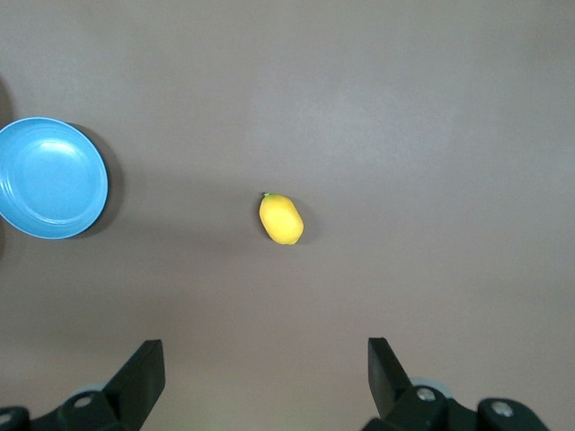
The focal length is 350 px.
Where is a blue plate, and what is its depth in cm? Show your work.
Pixel: (52, 170)
Endpoints: (53, 119), (53, 238)
Size in pixels = 238 - 119 = 119 px
True size ≈ 19.3 cm
Depth = focal length * true size / size in pixels = 350 * 19.3 / 119 = 56.8 cm
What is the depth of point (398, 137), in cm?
56.8
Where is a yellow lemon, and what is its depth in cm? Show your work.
Pixel: (282, 222)
Endpoints: (268, 193), (293, 243)
Size in pixels = sqrt((293 - 268)^2 + (243 - 193)^2) = 56 px
True size ≈ 9.1 cm
Depth = focal length * true size / size in pixels = 350 * 9.1 / 56 = 56.9 cm
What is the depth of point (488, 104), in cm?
55.9
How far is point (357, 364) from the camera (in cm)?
64.1
